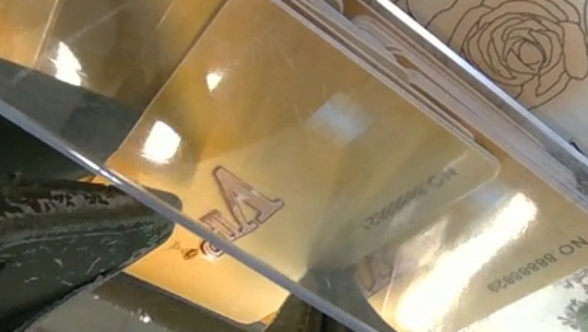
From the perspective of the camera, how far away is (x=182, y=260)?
0.182m

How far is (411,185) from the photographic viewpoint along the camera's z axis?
0.404ft

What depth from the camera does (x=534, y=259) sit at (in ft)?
0.428

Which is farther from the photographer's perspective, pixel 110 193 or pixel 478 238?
pixel 478 238

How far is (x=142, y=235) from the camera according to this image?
0.367 feet

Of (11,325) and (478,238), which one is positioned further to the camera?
(478,238)

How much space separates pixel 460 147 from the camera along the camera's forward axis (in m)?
0.118

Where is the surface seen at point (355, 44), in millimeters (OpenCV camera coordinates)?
(11, -21, 113)

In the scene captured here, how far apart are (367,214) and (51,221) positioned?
0.062 meters

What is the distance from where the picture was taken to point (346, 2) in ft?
0.375

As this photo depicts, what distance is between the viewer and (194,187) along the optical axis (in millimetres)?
127

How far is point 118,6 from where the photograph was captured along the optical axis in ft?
0.384

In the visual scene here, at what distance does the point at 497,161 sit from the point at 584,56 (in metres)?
0.024

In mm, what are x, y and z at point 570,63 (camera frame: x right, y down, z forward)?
(48, -18, 112)

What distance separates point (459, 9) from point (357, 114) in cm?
2.5

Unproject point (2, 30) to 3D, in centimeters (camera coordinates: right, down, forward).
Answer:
(-5.5, -2.6, 12.8)

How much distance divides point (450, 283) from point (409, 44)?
0.052 metres

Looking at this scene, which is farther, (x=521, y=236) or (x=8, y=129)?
(x=521, y=236)

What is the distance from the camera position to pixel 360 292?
0.137m

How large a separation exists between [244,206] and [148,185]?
19 mm
